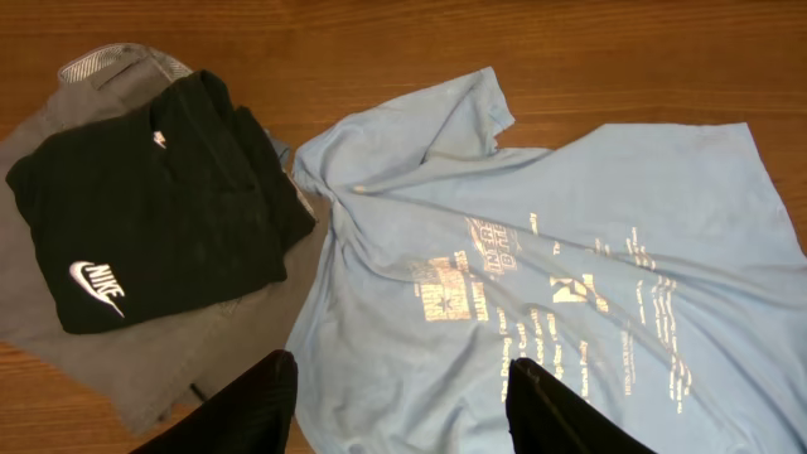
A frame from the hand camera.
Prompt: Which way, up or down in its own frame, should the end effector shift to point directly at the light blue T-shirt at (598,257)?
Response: Down.

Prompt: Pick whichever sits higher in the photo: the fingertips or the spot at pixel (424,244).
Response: The spot at pixel (424,244).

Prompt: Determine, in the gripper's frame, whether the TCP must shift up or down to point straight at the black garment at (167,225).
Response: Down.

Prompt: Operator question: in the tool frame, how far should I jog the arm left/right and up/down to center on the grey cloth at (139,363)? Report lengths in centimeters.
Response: Left 20.7 cm, down 16.2 cm.

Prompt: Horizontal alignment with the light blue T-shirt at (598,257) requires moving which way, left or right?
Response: Right.

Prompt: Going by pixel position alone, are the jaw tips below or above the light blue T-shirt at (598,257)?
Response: Below.

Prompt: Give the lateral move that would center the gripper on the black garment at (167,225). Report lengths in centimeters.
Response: Left 17.6 cm.

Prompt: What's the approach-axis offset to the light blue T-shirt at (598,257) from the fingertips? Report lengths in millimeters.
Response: 344 mm.

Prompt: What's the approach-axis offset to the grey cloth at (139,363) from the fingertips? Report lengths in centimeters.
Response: 16.6 cm.

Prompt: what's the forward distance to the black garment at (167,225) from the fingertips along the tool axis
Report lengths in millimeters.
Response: 200 mm.

